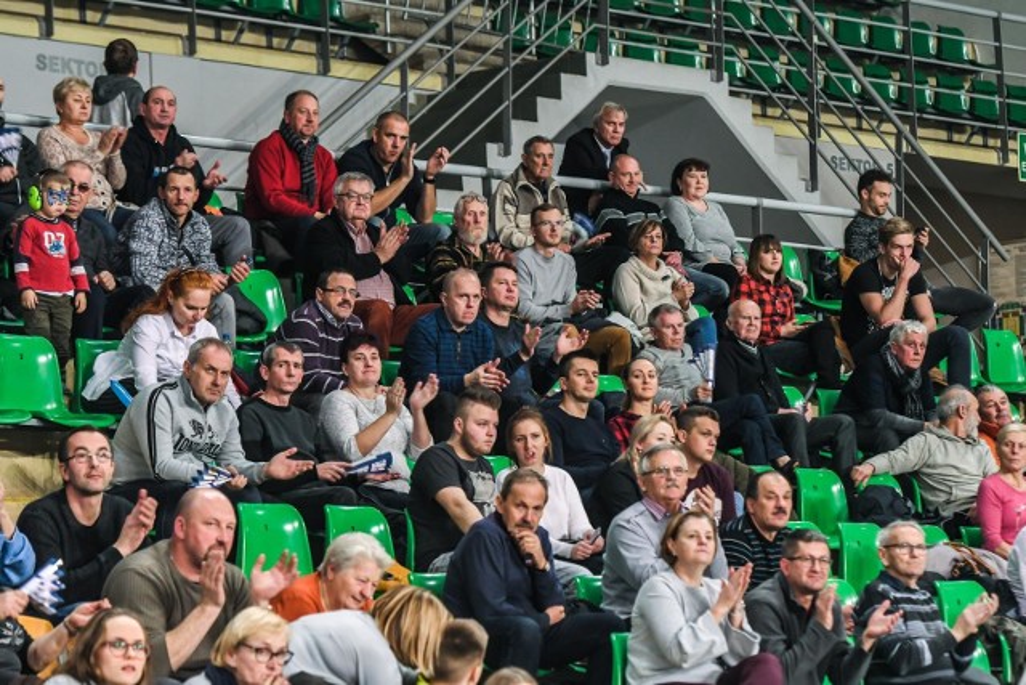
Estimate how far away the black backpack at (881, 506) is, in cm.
1433.0
